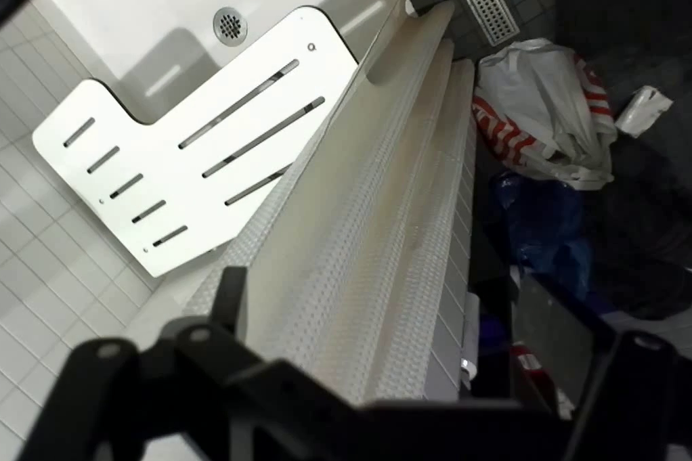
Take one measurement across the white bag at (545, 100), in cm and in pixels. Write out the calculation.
Actual span ≈ 37.0 cm
Endpoints: (539, 179), (551, 43)
Span in the image = √((551 - 539)² + (179 - 43)²) = 137 px
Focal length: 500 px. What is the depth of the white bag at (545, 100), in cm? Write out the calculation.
Distance = focal length · actual span / span in the image = 500 · 37.0 / 137 = 135.0 cm
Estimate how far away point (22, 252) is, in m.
1.352
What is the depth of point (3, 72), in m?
1.591
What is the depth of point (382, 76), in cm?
96.1
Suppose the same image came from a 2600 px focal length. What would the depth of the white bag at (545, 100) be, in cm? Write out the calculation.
Distance = focal length · actual span / span in the image = 2600 · 37.0 / 137 = 702.2 cm
